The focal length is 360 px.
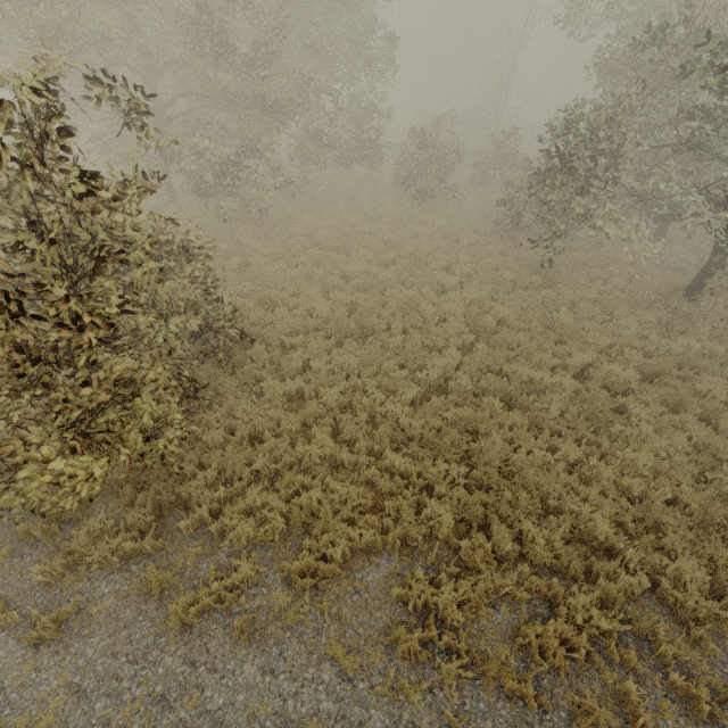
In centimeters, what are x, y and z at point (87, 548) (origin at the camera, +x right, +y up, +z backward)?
(-383, -255, -503)

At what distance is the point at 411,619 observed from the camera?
5.05 m

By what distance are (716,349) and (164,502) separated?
14317 mm

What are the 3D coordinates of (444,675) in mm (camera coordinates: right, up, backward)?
(1009, -3916, -4582)

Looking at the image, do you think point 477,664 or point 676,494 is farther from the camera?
point 676,494

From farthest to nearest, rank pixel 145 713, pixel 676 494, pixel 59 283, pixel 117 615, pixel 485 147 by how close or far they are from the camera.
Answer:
pixel 485 147
pixel 676 494
pixel 117 615
pixel 145 713
pixel 59 283

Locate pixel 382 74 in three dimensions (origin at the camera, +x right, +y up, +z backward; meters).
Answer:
(0.93, 14.32, -18.00)

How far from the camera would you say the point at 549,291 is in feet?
41.4

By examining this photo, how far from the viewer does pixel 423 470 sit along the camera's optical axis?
689 cm

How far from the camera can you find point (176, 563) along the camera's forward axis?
542cm

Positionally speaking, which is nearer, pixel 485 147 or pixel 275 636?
pixel 275 636

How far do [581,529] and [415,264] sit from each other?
10.2 metres

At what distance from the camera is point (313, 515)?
6328 mm

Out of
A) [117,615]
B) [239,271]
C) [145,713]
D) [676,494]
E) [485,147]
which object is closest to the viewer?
[145,713]

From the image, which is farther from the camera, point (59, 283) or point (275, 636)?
point (275, 636)

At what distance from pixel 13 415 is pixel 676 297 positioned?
17.7 meters

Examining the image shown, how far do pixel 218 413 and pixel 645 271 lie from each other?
54.2 feet

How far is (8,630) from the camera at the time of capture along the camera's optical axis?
4.71 m

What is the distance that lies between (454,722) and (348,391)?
5.74 meters

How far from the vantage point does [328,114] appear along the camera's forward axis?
16.9m

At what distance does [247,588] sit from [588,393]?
8387 mm

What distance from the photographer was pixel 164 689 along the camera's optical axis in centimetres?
439
